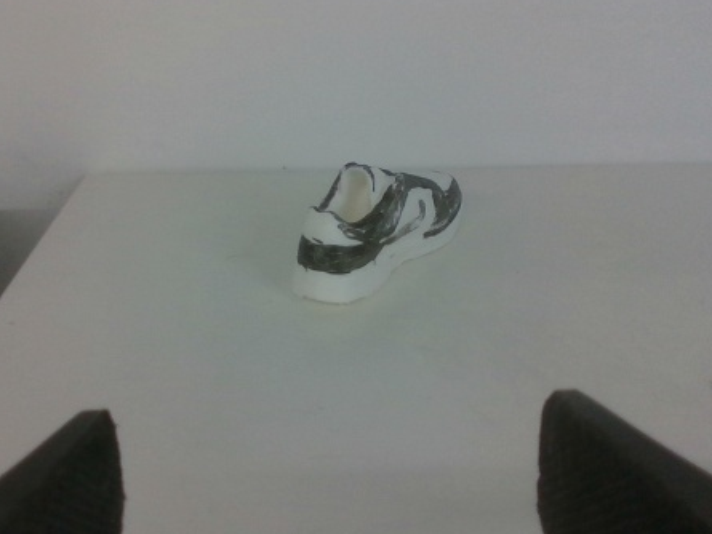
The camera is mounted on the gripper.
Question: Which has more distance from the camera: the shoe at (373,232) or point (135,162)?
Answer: Point (135,162) is further away.

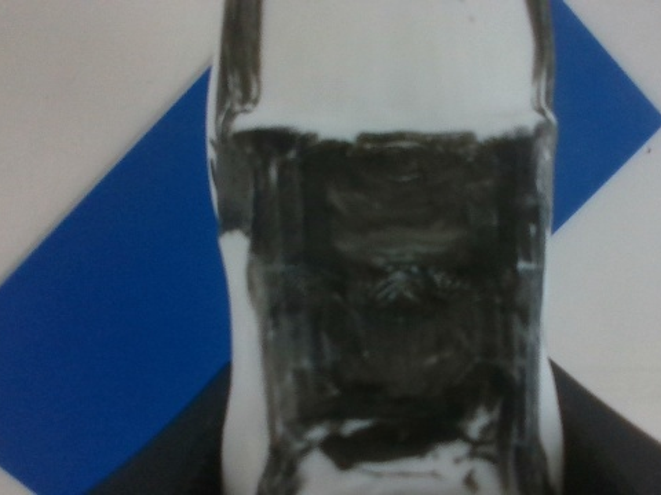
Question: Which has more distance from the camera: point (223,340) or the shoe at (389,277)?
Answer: Point (223,340) is further away.

